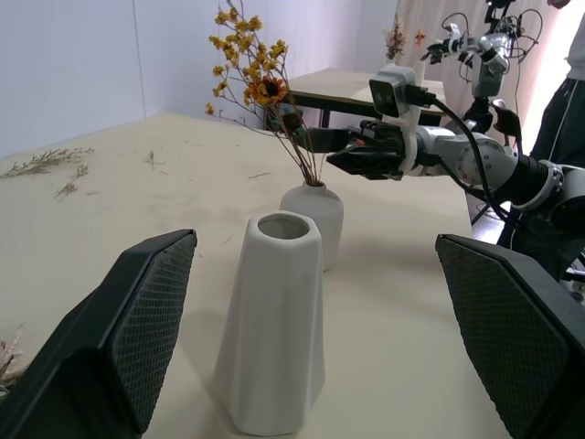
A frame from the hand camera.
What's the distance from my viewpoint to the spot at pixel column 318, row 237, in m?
I'd estimate 0.201m.
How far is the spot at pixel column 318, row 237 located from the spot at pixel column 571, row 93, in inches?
About 42.9in.
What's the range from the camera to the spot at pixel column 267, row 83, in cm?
The camera is 33.2cm from the spot at pixel column 267, row 83.
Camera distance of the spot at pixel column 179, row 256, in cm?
It's 9.0cm away.
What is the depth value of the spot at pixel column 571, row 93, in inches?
It's about 37.0in away.
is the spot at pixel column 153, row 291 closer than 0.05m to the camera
nope
